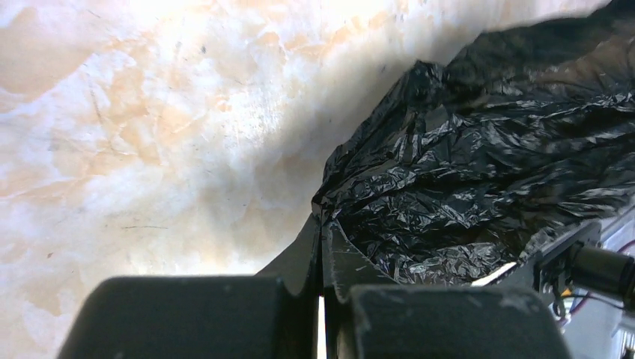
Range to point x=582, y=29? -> 0.179 meters.
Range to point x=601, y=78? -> 0.161 meters.
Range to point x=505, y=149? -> 0.158 meters.
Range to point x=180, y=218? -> 0.165 meters.
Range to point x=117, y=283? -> 0.033 meters.
